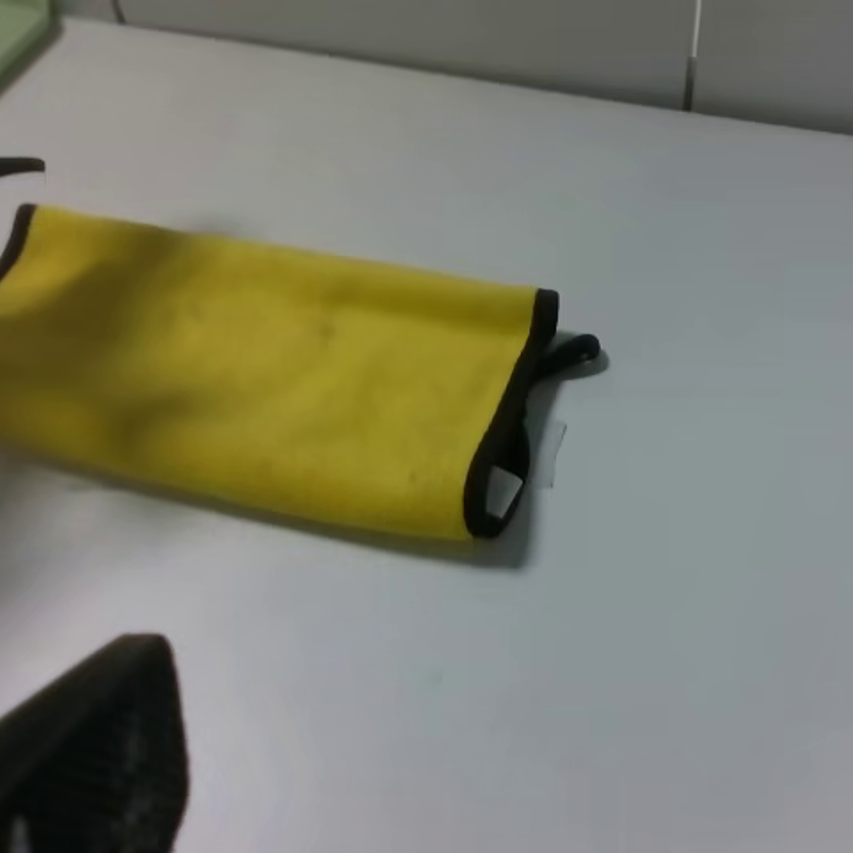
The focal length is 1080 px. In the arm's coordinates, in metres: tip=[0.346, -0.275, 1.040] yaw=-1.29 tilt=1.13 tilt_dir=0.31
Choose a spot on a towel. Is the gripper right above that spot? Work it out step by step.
Towel: at (272, 393)
Going straight down, the gripper lands: below the image
Error right in the image ~ -0.142 m
Error up in the image ~ 0.297 m
Image right, in the arm's axes = (cos(yaw), sin(yaw)) = (cos(-1.29), sin(-1.29)) = (0.277, -0.961)
Image up, in the arm's axes = (-sin(yaw), cos(yaw)) = (0.961, 0.277)
Move = error right * image right + error up * image up = -0.142 * (0.277, -0.961) + 0.297 * (0.961, 0.277) = (0.246, 0.219) m
Goal = tip + move = (0.346, -0.275) + (0.246, 0.219) = (0.592, -0.056) m
Distance to move = sqrt(0.246**2 + 0.219**2) = 0.329 m
Lined up (within 0.02 m)? 0.329 >= 0.02, so no
